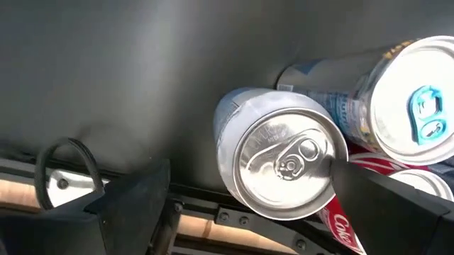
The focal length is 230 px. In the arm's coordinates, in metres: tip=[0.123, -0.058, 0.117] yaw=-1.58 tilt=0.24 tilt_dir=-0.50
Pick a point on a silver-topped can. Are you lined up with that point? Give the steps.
Silver-topped can: pixel (280, 166)
Going straight down, the gripper lands at: (250, 169)
Gap right in the picture ≈ 0.013 m
Gap up in the picture ≈ 0.002 m
Picture right, in the arm's axes = (cos(yaw), sin(yaw)) = (cos(-1.58), sin(-1.58)) = (-0.009, -1.000)
Picture up, in the arm's axes = (-sin(yaw), cos(yaw)) = (1.000, -0.009)
Move = gap right * picture right + gap up * picture up = 0.013 * (-0.009, -1.000) + 0.002 * (1.000, -0.009) = (0.002, -0.013) m
Target = tip + move = (0.123, -0.058) + (0.002, -0.013) = (0.125, -0.071) m
Distance to move = sqrt(0.002^2 + (-0.013)^2) = 0.013 m
Lined up (within 0.02 m)? 0.013 < 0.02, so yes
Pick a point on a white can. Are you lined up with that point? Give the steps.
White can: pixel (418, 112)
Going straight down, the gripper lands at: (250, 169)
Gap right in the picture ≈ 0.065 m
Gap up in the picture ≈ 0.028 m
Picture right, in the arm's axes = (cos(yaw), sin(yaw)) = (cos(-1.58), sin(-1.58)) = (-0.009, -1.000)
Picture up, in the arm's axes = (-sin(yaw), cos(yaw)) = (1.000, -0.009)
Move = gap right * picture right + gap up * picture up = 0.065 * (-0.009, -1.000) + 0.028 * (1.000, -0.009) = (0.027, -0.065) m
Target = tip + move = (0.123, -0.058) + (0.027, -0.065) = (0.150, -0.123) m
Distance to move = sqrt(0.027^2 + (-0.065)^2) = 0.070 m
Lined up (within 0.02 m)? 0.070 >= 0.02, so no
